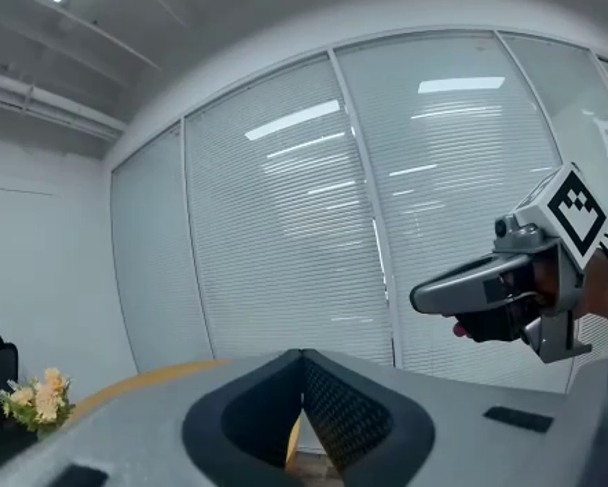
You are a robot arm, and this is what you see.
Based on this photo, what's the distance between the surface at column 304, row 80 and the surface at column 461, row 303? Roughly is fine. 136 centimeters
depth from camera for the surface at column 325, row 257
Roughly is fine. 100 centimeters
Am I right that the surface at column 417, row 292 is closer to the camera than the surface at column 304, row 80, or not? yes
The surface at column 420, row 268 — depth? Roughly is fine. 87 centimeters
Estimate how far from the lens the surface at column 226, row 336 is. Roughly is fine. 116 centimeters
